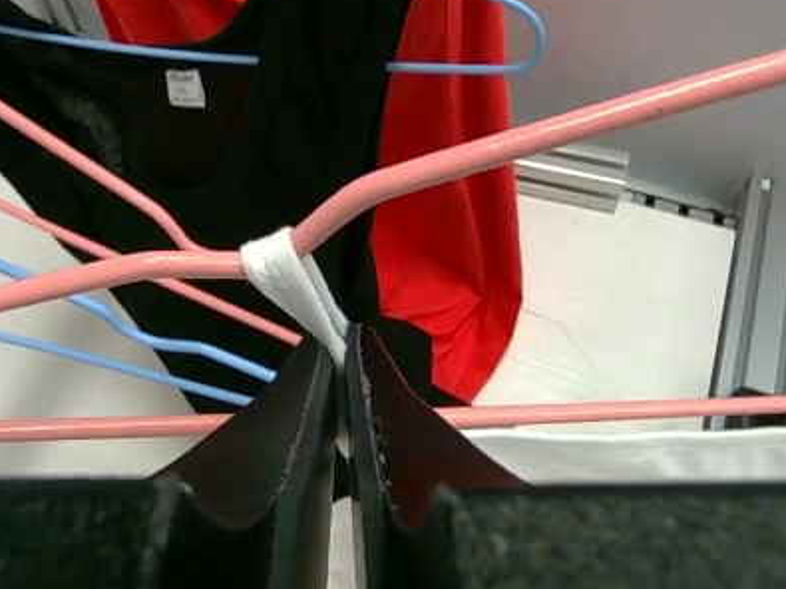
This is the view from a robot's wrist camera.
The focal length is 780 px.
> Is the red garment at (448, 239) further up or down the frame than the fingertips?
Up
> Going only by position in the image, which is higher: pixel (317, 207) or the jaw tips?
Pixel (317, 207)
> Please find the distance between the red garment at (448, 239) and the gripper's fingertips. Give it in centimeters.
Approx. 43.9 centimetres
